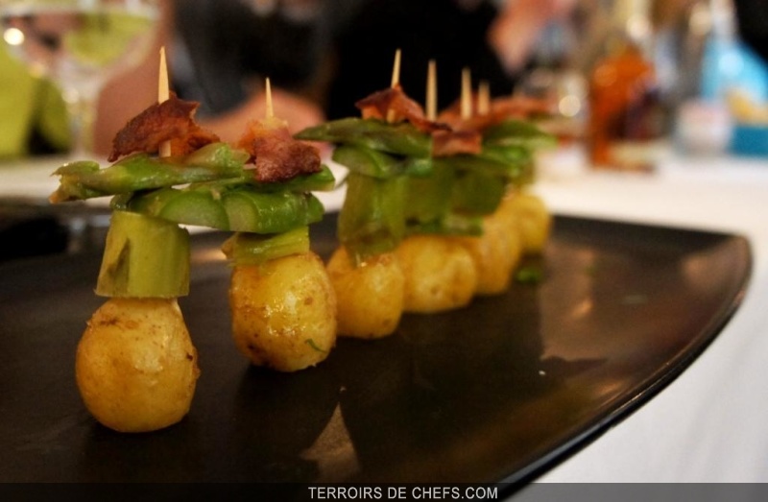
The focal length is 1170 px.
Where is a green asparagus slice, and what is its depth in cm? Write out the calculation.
Pixel: (228, 207)
Opposite edges: (112, 202), (322, 213)
Apparent span = √((322 - 112)² + (213 - 202)²) = 210 px
Actual span ≈ 5.5 cm
Depth = focal length · actual span / apparent span = 1170 · 5.5 / 210 = 30.6 cm
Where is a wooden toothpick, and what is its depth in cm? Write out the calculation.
Pixel: (163, 97)
Opposite edges: (162, 47), (165, 155)
Apparent span = √((165 - 162)² + (155 - 47)²) = 108 px
Actual span ≈ 2.9 cm
Depth = focal length · actual span / apparent span = 1170 · 2.9 / 108 = 31.4 cm
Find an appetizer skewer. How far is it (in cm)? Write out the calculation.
Pixel: (138, 326)
Opposite edges: (132, 430), (161, 56)
Apparent span = √((161 - 132)² + (430 - 56)²) = 375 px
Actual span ≈ 9.5 cm
Depth = focal length · actual span / apparent span = 1170 · 9.5 / 375 = 29.6 cm
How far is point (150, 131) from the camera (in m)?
0.296
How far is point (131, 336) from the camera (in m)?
0.296
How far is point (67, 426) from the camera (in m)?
0.296
